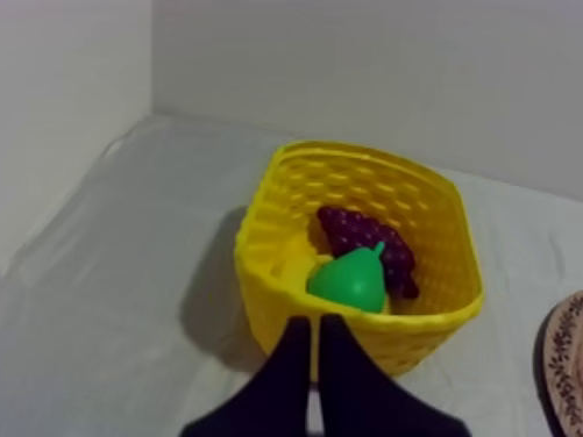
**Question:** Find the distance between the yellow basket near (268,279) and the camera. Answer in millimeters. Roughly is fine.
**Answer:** 289 mm

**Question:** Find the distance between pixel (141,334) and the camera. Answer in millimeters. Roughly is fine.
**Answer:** 375 mm

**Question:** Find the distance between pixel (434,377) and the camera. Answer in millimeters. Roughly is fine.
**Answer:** 364 mm

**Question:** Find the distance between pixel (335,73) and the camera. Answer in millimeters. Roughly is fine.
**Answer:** 641 mm

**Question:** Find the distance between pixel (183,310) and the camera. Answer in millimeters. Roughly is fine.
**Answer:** 402 mm

